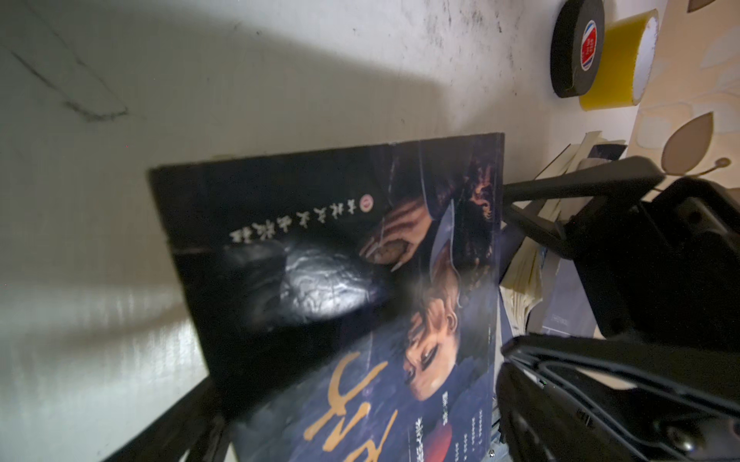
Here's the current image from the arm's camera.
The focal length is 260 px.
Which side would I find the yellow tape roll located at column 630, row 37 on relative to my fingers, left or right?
right
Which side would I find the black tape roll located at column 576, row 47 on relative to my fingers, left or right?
right
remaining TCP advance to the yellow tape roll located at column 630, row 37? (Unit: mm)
269 millimetres
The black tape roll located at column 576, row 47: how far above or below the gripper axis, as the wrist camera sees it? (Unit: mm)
up: 124 millimetres
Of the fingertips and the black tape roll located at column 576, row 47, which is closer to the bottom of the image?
the fingertips
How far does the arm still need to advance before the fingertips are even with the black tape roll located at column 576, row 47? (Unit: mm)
235 millimetres
